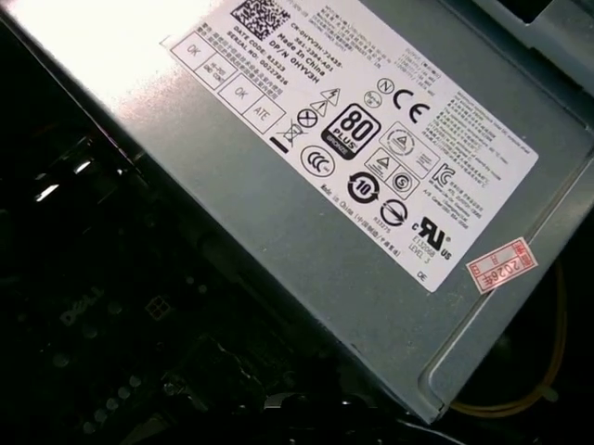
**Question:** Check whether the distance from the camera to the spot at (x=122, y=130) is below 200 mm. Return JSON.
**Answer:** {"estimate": true}

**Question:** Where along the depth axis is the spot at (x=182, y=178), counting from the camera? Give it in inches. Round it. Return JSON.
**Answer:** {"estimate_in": 3}

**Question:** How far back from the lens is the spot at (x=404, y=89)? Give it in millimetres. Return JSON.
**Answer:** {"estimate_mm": 84}

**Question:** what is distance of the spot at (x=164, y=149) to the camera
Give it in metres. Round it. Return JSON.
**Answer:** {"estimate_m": 0.08}

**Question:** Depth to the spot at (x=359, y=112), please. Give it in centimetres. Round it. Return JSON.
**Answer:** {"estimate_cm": 8}

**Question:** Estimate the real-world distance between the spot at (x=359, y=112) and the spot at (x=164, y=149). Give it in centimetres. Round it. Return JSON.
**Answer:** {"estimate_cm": 4}

